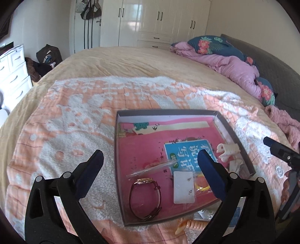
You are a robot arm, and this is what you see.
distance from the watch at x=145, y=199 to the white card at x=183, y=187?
approximately 6.9cm

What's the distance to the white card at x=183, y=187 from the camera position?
approximately 17.2cm

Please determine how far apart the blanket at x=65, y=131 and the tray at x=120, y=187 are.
approximately 19.4cm

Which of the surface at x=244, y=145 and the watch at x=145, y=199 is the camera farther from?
the surface at x=244, y=145

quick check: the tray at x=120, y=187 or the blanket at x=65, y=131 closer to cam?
the tray

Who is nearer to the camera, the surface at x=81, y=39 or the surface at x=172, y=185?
the surface at x=172, y=185

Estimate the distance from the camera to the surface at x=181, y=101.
approximately 39.2cm

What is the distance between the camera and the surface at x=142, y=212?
approximately 13.5cm

